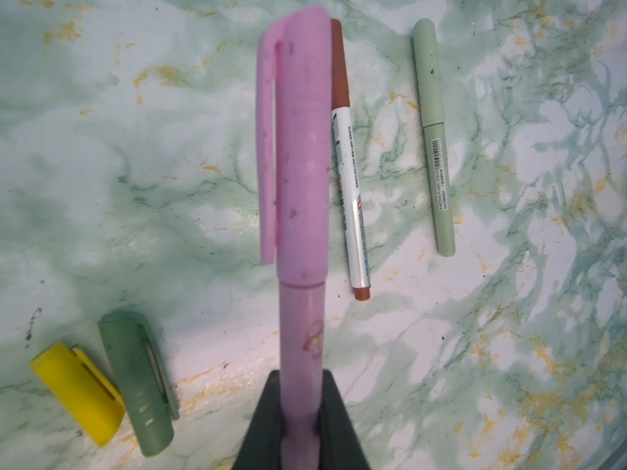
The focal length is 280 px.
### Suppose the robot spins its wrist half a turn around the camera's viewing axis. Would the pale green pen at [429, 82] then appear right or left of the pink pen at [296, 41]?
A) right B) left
B) left

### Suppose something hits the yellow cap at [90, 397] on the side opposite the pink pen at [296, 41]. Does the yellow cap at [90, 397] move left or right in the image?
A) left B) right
B) right

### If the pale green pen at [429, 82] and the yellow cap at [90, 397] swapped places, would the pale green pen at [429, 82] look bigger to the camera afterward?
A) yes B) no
A) yes

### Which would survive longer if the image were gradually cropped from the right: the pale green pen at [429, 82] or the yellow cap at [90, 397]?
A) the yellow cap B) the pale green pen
A) the yellow cap

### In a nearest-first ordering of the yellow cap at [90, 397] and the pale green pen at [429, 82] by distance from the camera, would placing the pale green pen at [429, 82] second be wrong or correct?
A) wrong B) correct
B) correct

